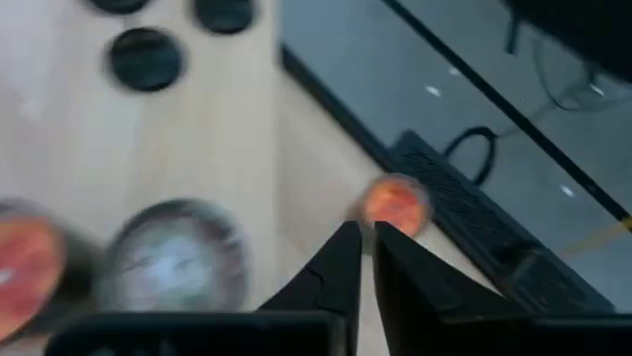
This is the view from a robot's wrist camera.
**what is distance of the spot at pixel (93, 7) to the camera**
Roughly 14.0 inches.

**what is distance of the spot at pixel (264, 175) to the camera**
Roughly 12.8 inches.

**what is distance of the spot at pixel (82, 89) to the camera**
Roughly 12.9 inches.

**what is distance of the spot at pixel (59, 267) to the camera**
Roughly 7.7 inches.

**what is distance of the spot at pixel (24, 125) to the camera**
Roughly 12.1 inches.

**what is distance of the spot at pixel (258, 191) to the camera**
Roughly 12.5 inches.

